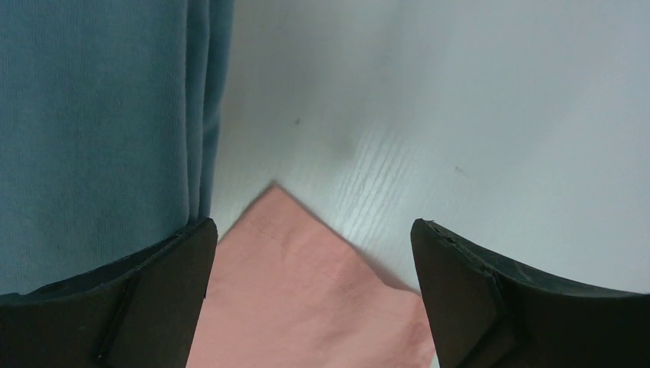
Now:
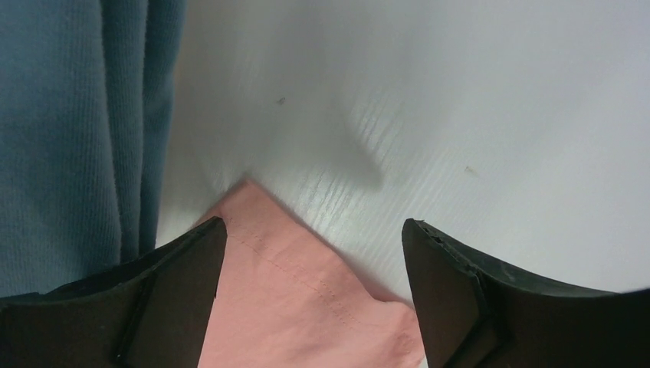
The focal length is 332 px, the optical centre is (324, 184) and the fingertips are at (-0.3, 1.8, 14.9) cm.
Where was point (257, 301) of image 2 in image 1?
[286, 291]
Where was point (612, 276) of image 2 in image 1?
[617, 274]
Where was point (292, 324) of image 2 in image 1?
[316, 313]
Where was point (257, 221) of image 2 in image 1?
[283, 219]
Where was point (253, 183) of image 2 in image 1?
[279, 188]
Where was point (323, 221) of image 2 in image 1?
[337, 218]
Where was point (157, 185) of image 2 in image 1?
[209, 186]
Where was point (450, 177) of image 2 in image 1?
[442, 177]
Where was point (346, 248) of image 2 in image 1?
[359, 241]
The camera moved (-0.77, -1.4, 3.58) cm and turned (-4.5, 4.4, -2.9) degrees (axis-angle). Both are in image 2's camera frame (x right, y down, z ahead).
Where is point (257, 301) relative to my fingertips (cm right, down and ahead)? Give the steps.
Same point in image 1: (286, 291)
Lens distortion: small
With the camera's turn undone = (286, 291) rotated by (4.5, -4.4, 2.9) degrees = (256, 261)
Shift in y = 261 − 301 = -40 px
Pixels from centre = 261 − 184 = 77 px
Depth = (focal length × move down − pixels from centre × move ahead) ÷ shift = (332 × (-1.4) − 77 × 3.58) ÷ (-40) = (-464.8 − 275.66) ÷ (-40) = -740.46 ÷ (-40) = 18.5 cm
Right of the camera = (x − centre x) × depth ÷ focal length = (257 − 324) × 18.5 ÷ 332 = -3.7 cm
Down from the camera = (y − centre y) × depth ÷ focal length = (301 − 184) × 18.5 ÷ 332 = 6.5 cm
From the fingertips = (right, down, depth) − fingertips = (-3.7, 6.5, 18.5) − (-0.3, 1.8, 14.9) = (-3.4, 4.7, 3.6) cm
If I closed now, would that point be between the fingertips? no
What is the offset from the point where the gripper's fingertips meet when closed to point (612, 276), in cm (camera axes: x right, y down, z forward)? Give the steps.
Same point in image 1: (617, 274)
Lens distortion: small
With the camera's turn undone = (617, 274) rotated by (4.5, -4.4, 2.9) degrees = (566, 255)
Shift in x = 566 − 612 = -46 px
Pixels from centre = 566 − 324 = 242 px
Depth = (focal length × move right − pixels from centre × move ahead) ÷ shift = (332 × (-0.77) − 242 × 3.58) ÷ (-46) = (-255.64 − 866.36) ÷ (-46) = -1122 ÷ (-46) = 24.4 cm
Right of the camera ≈ 21.4 cm
Down from the camera ≈ 6.8 cm
From the fingertips = (right, down, depth) − fingertips = (21.4, 6.8, 24.4) − (-0.3, 1.8, 14.9) = (21.7, 5.0, 9.5) cm
If I closed now, would that point be between the fingertips? no
